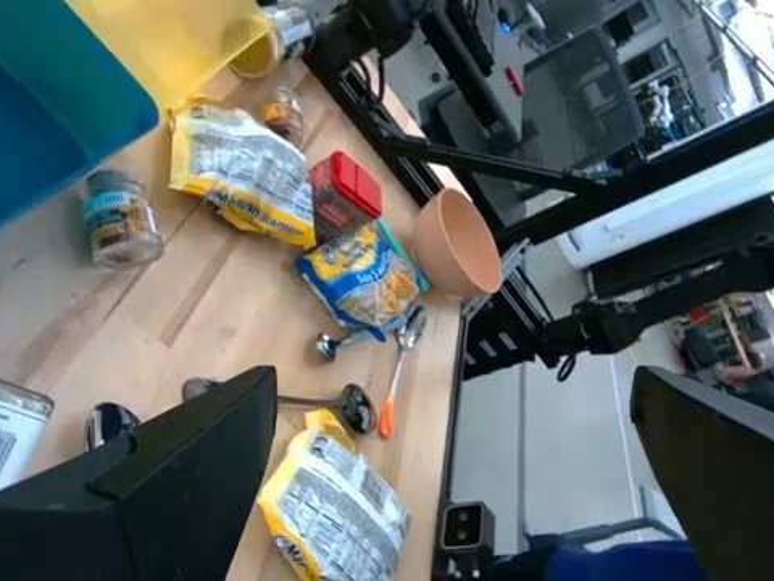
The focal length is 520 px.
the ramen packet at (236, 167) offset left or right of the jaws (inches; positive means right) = -6
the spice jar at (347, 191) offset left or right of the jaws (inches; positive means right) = -3
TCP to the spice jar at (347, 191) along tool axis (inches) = 15
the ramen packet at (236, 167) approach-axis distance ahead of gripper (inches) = 13
